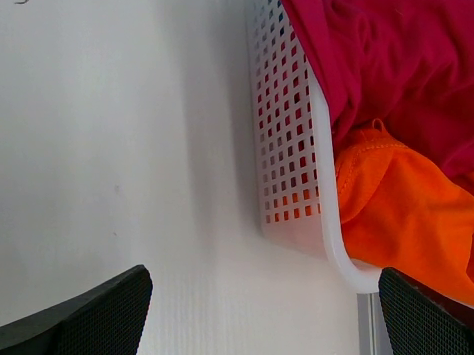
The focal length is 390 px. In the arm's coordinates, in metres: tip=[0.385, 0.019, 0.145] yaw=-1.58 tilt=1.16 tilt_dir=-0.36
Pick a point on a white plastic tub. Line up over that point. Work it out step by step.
White plastic tub: at (288, 120)
Where the gripper would land: (137, 280)
Gap right in the image ~ 0.073 m
Gap up in the image ~ 0.108 m
Image right, in the arm's axes = (cos(yaw), sin(yaw)) = (cos(-1.58), sin(-1.58)) = (-0.009, -1.000)
Image up, in the arm's axes = (-sin(yaw), cos(yaw)) = (1.000, -0.009)
Move = gap right * image right + gap up * image up = 0.073 * (-0.009, -1.000) + 0.108 * (1.000, -0.009) = (0.107, -0.074) m
Target = tip + move = (0.385, 0.019) + (0.107, -0.074) = (0.492, -0.055) m
Length of the move = sqrt(0.107**2 + (-0.074)**2) = 0.130 m
Lined up before moving (within 0.02 m)? 0.130 >= 0.02, so no
